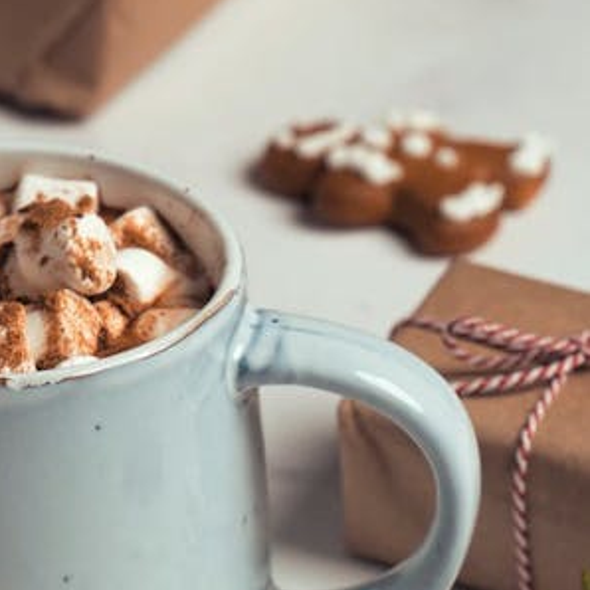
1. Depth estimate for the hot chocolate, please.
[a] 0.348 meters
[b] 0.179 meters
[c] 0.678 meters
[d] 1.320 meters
[c] 0.678 meters
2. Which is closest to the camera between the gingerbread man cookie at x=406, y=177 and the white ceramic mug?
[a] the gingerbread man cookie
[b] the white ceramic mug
[b] the white ceramic mug
